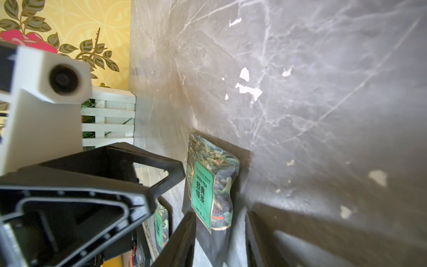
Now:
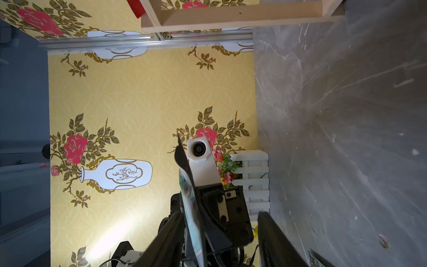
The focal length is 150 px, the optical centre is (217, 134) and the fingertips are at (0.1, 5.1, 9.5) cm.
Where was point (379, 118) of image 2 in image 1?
[214, 60]
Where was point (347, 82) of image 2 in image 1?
[202, 13]
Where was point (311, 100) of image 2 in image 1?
[174, 32]
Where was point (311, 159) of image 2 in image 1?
[165, 103]
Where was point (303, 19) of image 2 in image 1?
out of view
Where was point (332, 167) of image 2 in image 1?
[178, 111]
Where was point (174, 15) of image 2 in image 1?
out of view
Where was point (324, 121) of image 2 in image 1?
[180, 60]
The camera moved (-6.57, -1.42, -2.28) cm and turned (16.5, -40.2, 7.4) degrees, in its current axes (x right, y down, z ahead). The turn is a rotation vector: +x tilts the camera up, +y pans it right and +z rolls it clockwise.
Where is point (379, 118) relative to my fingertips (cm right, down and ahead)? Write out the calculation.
Same point in image 1: (214, 60)
Lens distortion: small
Without the rotation = (214, 60) rotated by (-16.5, 40.2, -7.4) degrees = (323, 92)
Shift in x = 323 - 379 = -56 px
Pixels from centre = 323 - 217 = 106 px
Depth = (focal length * move right - pixels from centre * move ahead) / shift = (150 * (-6.57) - 106 * (-2.28)) / (-56) = (-985.5 - (-241.68)) / (-56) = -743.82 / (-56) = 13.3 cm
Right of the camera = (x - centre x) * depth / focal length = (379 - 217) * 13.3 / 150 = 14.4 cm
Down from the camera = (y - centre y) * depth / focal length = (118 - 134) * 13.3 / 150 = -1.4 cm
From the fingertips = (right, down, depth) - fingertips = (14.4, -1.4, 13.3) - (0.1, 5.1, 9.5) = (14.3, -6.5, 3.8) cm
If I closed now, would that point be between the fingertips? no
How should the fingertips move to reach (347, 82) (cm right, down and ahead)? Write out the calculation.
Same point in image 1: (202, 13)
Lens distortion: small
Without the rotation = (202, 13) rotated by (-16.5, 40.2, -7.4) degrees = (298, 57)
Shift in x = 298 - 347 = -49 px
Pixels from centre = 298 - 217 = 81 px
Depth = (focal length * move right - pixels from centre * move ahead) / shift = (150 * (-6.57) - 81 * (-2.28)) / (-49) = (-985.5 - (-184.68)) / (-49) = -800.82 / (-49) = 16.3 cm
Right of the camera: about 14.1 cm
Down from the camera: about -5.2 cm
From the fingertips = (right, down, depth) - fingertips = (14.1, -5.2, 16.3) - (0.1, 5.1, 9.5) = (14.0, -10.3, 6.8) cm
If I closed now, would that point be between the fingertips? no
